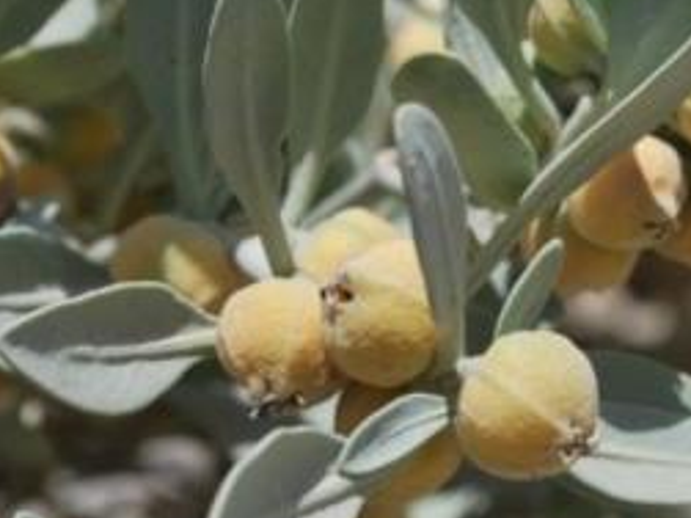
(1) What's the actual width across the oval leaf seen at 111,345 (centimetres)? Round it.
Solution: 1 centimetre.
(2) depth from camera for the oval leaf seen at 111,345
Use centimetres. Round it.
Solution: 30 centimetres.
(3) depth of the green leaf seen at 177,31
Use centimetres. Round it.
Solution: 32 centimetres.
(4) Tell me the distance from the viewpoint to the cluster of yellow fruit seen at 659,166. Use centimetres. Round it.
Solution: 30 centimetres.
